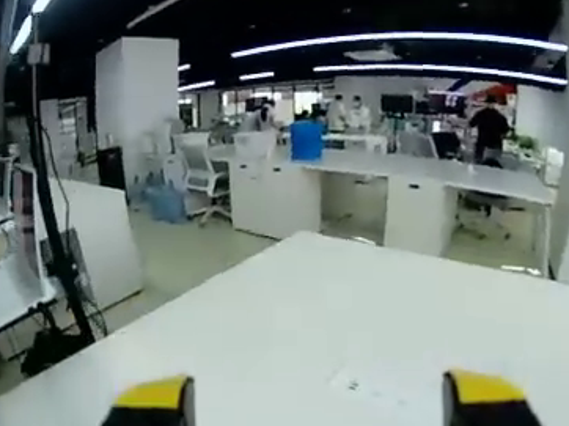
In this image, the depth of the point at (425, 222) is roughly 216.3cm.
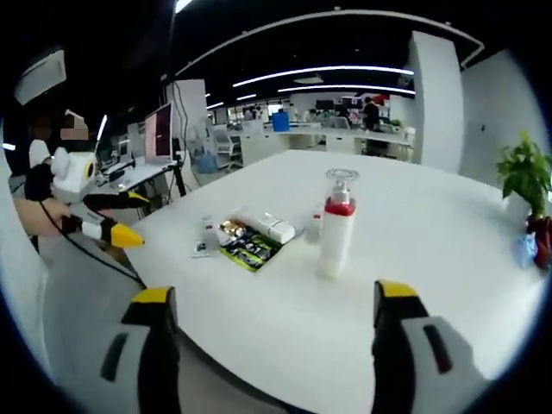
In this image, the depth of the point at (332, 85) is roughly 461.2cm.
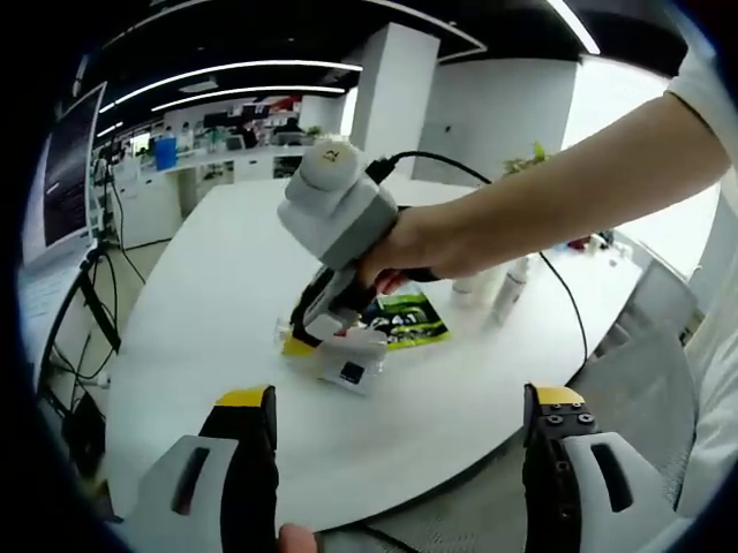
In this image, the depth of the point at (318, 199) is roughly 13.7cm.
